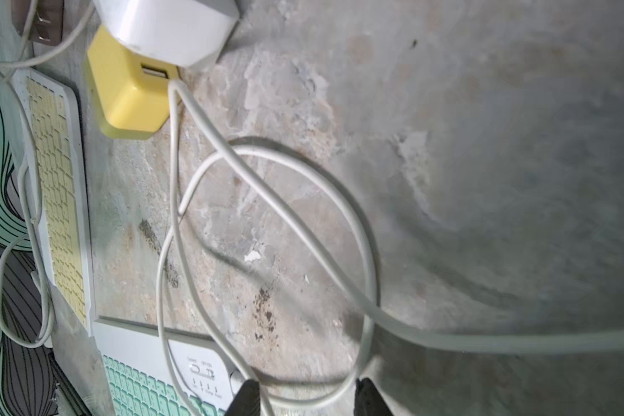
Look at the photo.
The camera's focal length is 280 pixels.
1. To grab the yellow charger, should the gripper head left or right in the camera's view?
left
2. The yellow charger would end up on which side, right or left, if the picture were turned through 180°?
right
